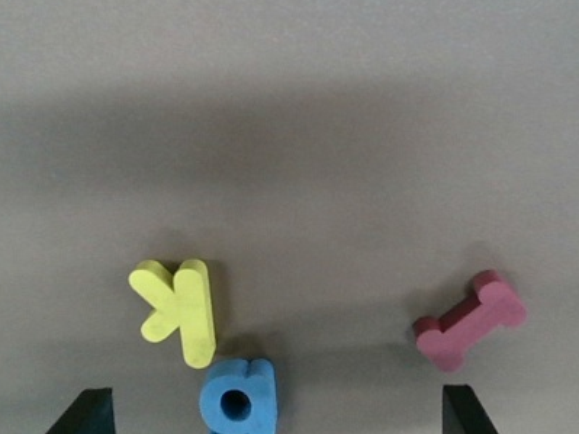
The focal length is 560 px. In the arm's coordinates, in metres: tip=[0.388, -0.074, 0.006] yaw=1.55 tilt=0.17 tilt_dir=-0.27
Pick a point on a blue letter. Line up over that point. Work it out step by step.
Blue letter: pixel (240, 408)
Where the gripper would land: (282, 372)
Gap right in the picture ≈ -0.015 m
Gap up in the picture ≈ -0.012 m
Picture right, in the arm's axes = (cos(yaw), sin(yaw)) = (cos(1.55), sin(1.55)) = (0.021, 1.000)
Picture up, in the arm's axes = (-sin(yaw), cos(yaw)) = (-1.000, 0.021)
Move = gap right × picture right + gap up × picture up = -0.015 × (0.021, 1.000) + (-0.012) × (-1.000, 0.021) = (0.012, -0.015) m
Target = tip + move = (0.388, -0.074) + (0.012, -0.015) = (0.400, -0.089) m
Length of the move = √(0.012² + (-0.015)²) = 0.019 m
Lined up before the move (within 0.02 m)? 0.019 < 0.02, so yes
